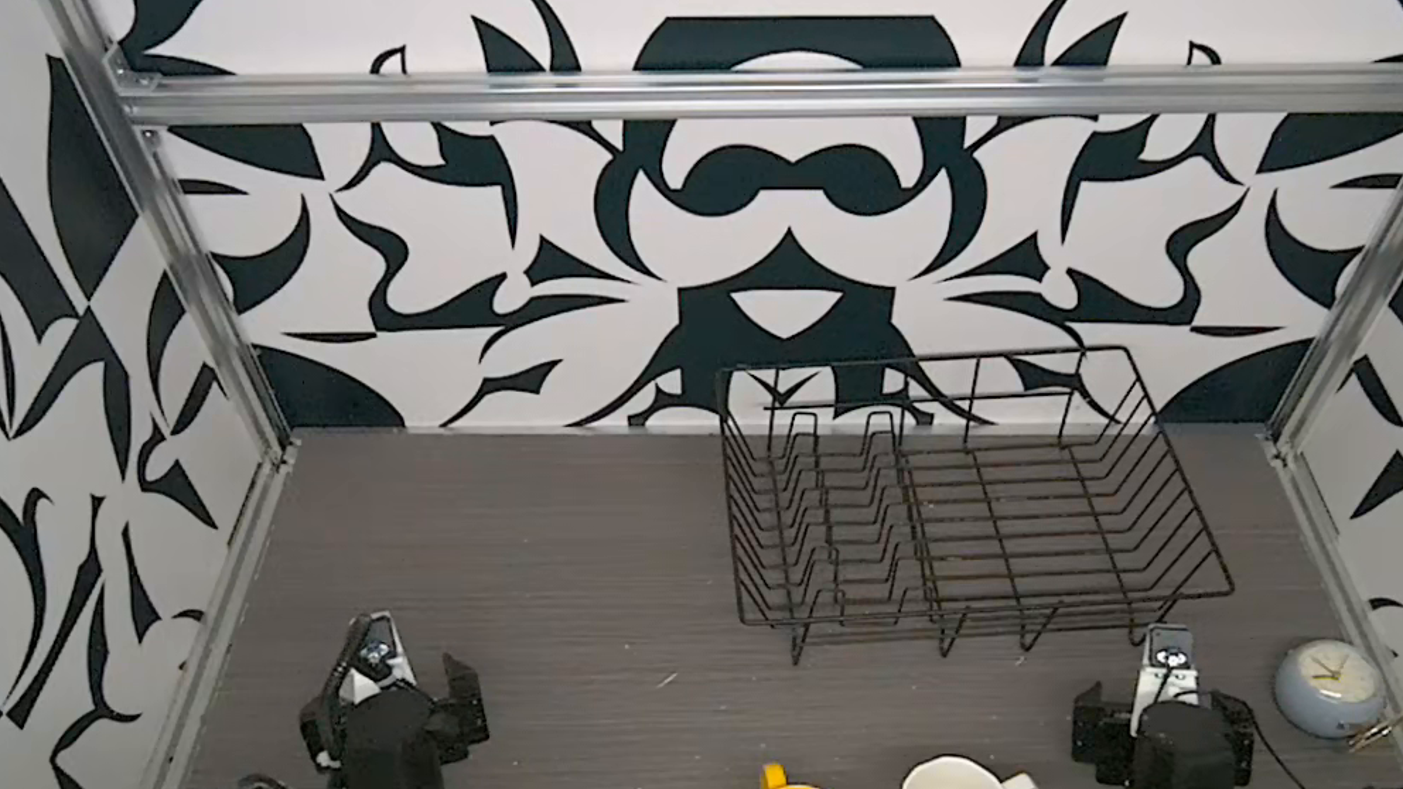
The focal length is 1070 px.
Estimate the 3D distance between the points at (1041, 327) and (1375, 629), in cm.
47.0
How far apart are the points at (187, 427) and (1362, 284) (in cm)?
122.7
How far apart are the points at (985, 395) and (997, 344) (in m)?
0.060
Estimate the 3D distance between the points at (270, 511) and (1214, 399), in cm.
109.0
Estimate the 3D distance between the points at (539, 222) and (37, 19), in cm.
43.9
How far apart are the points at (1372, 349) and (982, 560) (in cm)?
48.2
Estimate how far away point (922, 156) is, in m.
1.026
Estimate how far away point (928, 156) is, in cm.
102.8
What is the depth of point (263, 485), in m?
1.258
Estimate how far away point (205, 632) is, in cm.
112.6
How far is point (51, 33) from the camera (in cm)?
89.4
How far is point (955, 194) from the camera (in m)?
1.056
